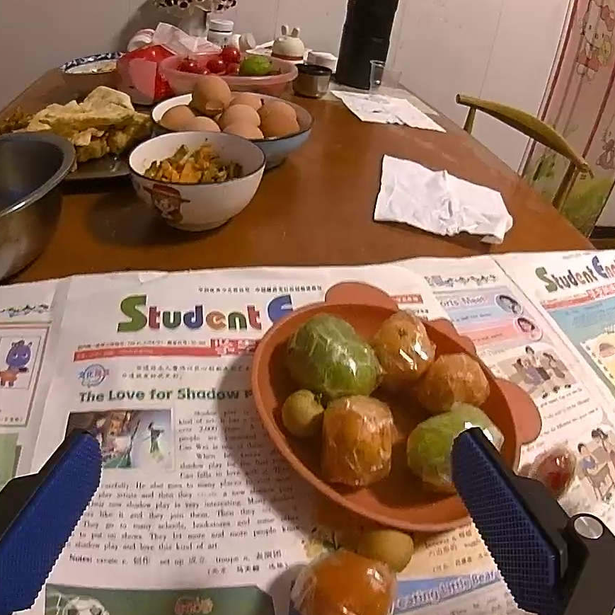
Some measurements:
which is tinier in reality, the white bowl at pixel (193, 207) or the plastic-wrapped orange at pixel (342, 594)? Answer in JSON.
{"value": "plastic-wrapped orange"}

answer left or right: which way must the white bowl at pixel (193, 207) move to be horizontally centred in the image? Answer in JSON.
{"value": "right"}

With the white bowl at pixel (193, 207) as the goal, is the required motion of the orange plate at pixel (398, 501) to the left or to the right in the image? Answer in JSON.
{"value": "left"}

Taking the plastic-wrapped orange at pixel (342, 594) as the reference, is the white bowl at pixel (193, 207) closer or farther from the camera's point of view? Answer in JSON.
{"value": "farther"}

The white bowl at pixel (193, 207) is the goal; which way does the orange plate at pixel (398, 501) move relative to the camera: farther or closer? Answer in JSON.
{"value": "farther"}

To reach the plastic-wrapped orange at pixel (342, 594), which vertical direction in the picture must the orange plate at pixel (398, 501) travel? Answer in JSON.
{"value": "down"}

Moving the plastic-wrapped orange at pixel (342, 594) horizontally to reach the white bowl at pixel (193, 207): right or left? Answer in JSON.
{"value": "left"}

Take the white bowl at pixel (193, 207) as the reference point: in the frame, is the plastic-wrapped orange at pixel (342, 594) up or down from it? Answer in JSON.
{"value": "down"}

